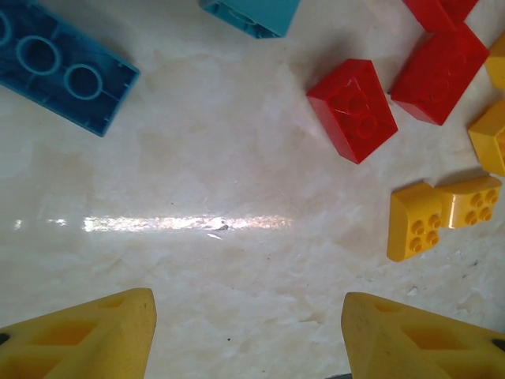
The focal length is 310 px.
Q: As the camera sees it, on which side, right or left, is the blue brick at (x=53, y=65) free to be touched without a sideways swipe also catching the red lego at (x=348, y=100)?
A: Left
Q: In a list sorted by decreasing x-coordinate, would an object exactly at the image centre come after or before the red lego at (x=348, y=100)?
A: After
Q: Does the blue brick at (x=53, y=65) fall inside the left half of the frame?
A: Yes
